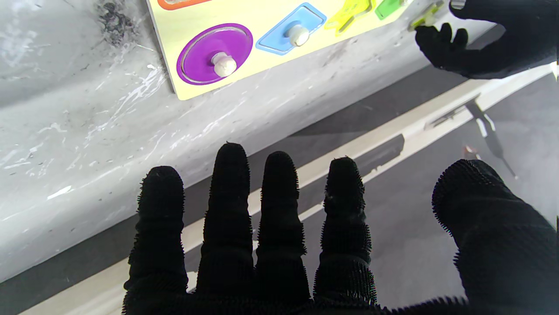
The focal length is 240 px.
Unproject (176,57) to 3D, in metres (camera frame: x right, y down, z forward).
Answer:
(-0.053, -0.054, 0.125)

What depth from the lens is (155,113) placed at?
17.3 centimetres

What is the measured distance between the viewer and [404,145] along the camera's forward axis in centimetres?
59.9

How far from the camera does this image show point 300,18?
15.2 cm

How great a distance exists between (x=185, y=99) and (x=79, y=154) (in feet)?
0.28

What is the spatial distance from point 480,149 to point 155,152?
80.4 cm

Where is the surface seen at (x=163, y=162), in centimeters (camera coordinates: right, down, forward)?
(-12.7, 0.2, 26.9)

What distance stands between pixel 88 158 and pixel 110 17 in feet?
0.41

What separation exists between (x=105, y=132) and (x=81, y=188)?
0.316 ft

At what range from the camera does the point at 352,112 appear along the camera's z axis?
572 millimetres

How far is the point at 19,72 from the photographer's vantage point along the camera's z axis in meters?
0.09

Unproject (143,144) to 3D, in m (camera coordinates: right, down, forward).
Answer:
(-0.114, -0.014, 0.205)

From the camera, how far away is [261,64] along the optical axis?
17.7cm

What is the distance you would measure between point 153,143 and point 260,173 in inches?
11.79

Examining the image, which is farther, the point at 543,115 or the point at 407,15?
the point at 543,115

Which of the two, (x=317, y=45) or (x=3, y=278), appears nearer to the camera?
(x=317, y=45)

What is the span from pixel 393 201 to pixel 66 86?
61.0 centimetres

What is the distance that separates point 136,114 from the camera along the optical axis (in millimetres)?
161

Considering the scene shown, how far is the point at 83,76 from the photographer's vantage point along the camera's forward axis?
0.365ft

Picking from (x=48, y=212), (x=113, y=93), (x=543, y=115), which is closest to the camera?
(x=113, y=93)

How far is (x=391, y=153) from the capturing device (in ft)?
1.93

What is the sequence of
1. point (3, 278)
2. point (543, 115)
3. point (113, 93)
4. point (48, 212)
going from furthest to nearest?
point (543, 115) → point (3, 278) → point (48, 212) → point (113, 93)

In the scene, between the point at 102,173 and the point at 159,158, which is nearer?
the point at 102,173
